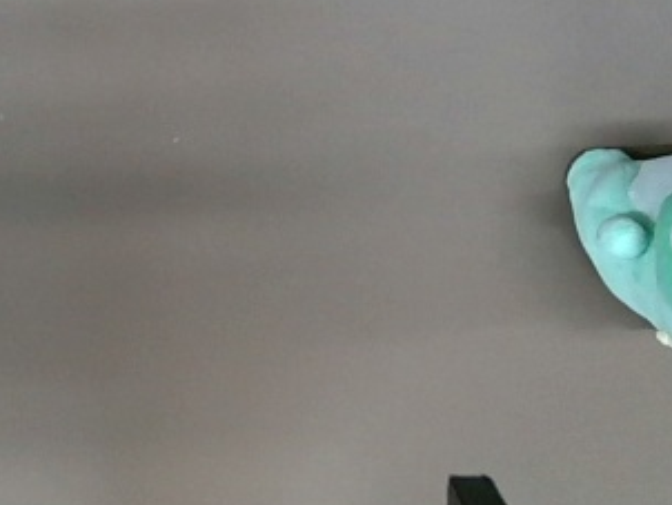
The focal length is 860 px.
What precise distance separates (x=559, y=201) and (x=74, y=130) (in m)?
0.307

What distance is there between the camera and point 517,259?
0.567 metres

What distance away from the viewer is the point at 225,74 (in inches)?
20.20

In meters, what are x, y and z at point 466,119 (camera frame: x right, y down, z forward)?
(0.078, -0.082, 0.529)

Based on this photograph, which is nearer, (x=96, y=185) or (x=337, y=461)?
(x=96, y=185)

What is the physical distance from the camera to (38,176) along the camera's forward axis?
1.752ft

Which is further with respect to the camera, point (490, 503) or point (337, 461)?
point (337, 461)

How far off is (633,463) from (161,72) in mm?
418

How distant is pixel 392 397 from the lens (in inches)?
23.76

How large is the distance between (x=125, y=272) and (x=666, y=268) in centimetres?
32.4

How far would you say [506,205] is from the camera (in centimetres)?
55.2

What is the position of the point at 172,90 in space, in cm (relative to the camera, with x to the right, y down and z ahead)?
(-10.1, -10.0, 51.6)

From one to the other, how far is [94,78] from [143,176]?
6.9 centimetres

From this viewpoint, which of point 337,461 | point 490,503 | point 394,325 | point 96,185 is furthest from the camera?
point 337,461

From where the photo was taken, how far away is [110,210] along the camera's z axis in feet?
1.786

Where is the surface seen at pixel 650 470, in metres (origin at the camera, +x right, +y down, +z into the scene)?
(0.216, 0.149, 0.632)

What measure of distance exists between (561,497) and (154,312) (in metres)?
0.315

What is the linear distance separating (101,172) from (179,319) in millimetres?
113

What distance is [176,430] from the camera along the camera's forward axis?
0.610 m

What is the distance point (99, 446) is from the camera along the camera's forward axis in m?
0.613

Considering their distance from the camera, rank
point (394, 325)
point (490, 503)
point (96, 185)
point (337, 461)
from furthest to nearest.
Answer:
point (337, 461), point (394, 325), point (96, 185), point (490, 503)

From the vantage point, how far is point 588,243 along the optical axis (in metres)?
0.503

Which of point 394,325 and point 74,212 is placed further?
point 394,325
